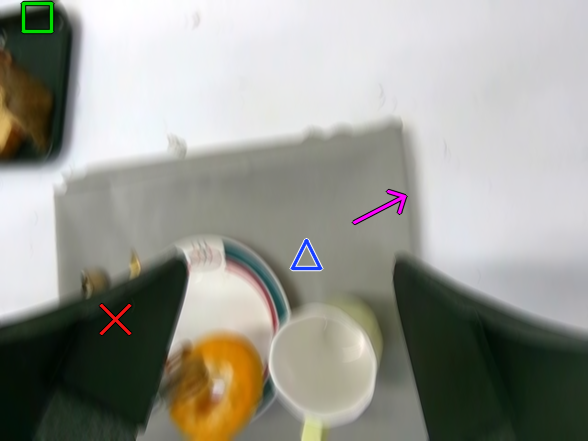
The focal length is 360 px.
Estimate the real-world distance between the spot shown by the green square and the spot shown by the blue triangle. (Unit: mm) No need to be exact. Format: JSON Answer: {"estimate_mm": 547}
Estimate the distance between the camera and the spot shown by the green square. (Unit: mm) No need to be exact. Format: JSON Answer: {"estimate_mm": 537}
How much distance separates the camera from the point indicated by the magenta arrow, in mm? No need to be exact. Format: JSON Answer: {"estimate_mm": 353}
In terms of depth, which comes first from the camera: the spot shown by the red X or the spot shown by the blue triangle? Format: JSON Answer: {"estimate": "spot shown by the red X"}
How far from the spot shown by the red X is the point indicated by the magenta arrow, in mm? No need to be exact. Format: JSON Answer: {"estimate_mm": 301}
